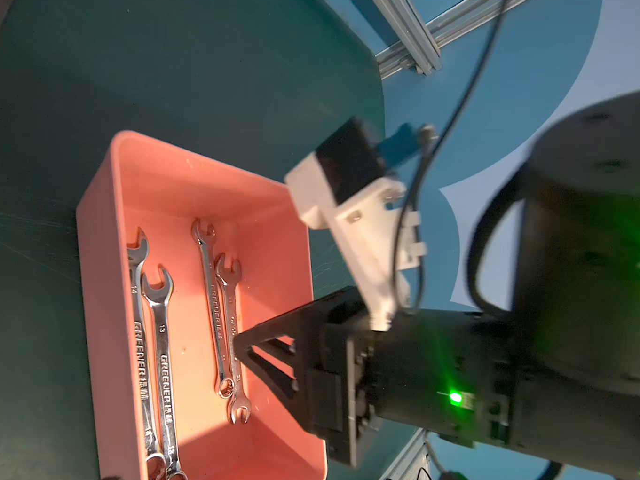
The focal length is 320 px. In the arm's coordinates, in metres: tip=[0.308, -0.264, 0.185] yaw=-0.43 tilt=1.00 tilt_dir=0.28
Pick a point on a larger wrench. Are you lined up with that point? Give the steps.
Larger wrench: pixel (206, 237)
Going straight down, the gripper lands at: (132, 408)
Error right in the image ≈ 0.087 m
Error up in the image ≈ 0.112 m
Image right, in the arm's axes = (cos(yaw), sin(yaw)) = (cos(-0.43), sin(-0.43)) = (0.909, -0.417)
Image up, in the arm's axes = (-sin(yaw), cos(yaw)) = (0.417, 0.909)
Move = error right * image right + error up * image up = 0.087 * (0.909, -0.417) + 0.112 * (0.417, 0.909) = (0.126, 0.066) m
Target = tip + move = (0.308, -0.264) + (0.126, 0.066) = (0.434, -0.198) m
Length of the move = sqrt(0.126^2 + 0.066^2) = 0.142 m
Lined up (within 0.02 m)? 0.142 >= 0.02, so no
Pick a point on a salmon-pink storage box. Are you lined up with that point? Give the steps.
Salmon-pink storage box: pixel (256, 465)
Going straight down, the gripper lands at: (132, 408)
Error right in the image ≈ 0.137 m
Error up in the image ≈ -0.079 m
Image right, in the arm's axes = (cos(yaw), sin(yaw)) = (cos(-0.43), sin(-0.43)) = (0.909, -0.417)
Image up, in the arm's axes = (-sin(yaw), cos(yaw)) = (0.417, 0.909)
Move = error right * image right + error up * image up = 0.137 * (0.909, -0.417) + (-0.079) * (0.417, 0.909) = (0.092, -0.129) m
Target = tip + move = (0.308, -0.264) + (0.092, -0.129) = (0.400, -0.393) m
Length of the move = sqrt(0.092^2 + (-0.129)^2) = 0.158 m
Lined up (within 0.02 m)? 0.158 >= 0.02, so no
